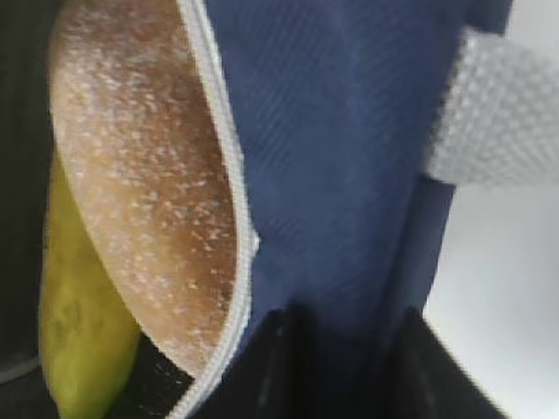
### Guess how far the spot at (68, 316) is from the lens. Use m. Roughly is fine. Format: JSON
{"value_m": 0.24}

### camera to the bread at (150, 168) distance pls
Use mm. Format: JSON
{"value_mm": 155}

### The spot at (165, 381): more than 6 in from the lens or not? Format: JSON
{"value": true}

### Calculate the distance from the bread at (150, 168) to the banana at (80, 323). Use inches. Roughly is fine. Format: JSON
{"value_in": 4}

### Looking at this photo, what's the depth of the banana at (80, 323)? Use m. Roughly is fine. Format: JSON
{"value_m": 0.23}

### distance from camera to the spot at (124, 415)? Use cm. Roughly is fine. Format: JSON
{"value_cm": 25}

